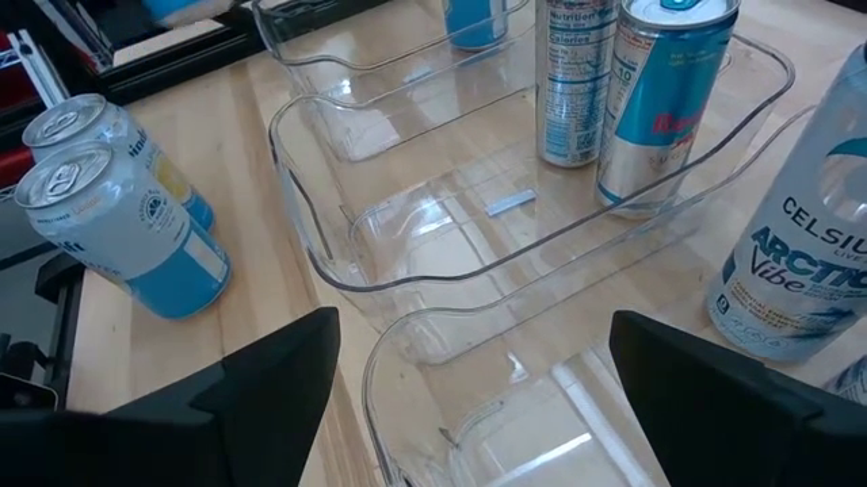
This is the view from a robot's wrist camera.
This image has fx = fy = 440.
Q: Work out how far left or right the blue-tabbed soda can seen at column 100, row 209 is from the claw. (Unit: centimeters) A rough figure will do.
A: That's 20 cm to the left.
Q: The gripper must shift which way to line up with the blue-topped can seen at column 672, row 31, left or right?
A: Right, as far as I can tell.
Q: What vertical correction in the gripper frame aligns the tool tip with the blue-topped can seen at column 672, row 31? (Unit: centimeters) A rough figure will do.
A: Move the gripper 8 cm up.
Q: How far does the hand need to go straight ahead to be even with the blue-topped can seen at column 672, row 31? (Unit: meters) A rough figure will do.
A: That'd be 0.13 m.
